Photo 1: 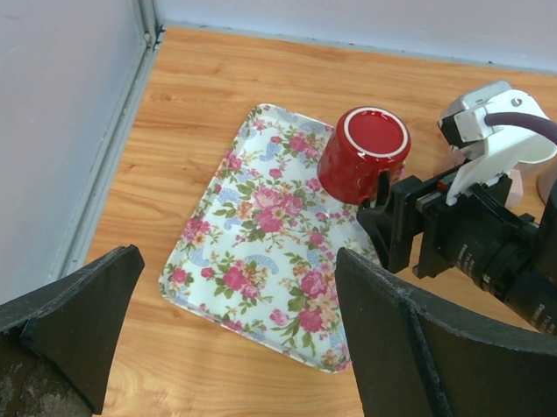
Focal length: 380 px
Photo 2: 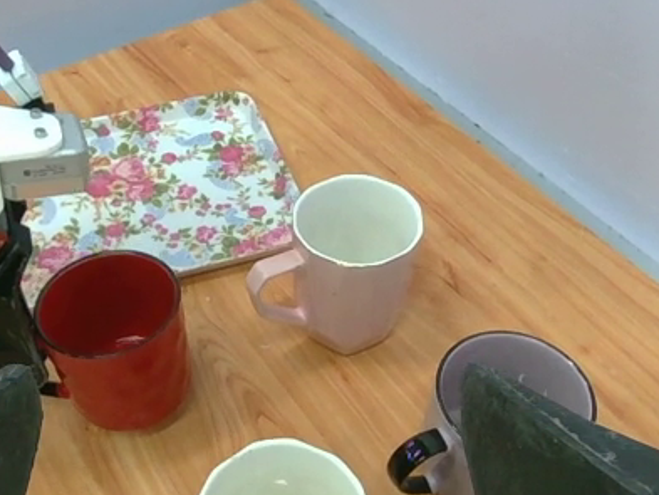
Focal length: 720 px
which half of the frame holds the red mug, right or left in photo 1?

Right.

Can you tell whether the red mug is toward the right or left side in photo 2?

Left.

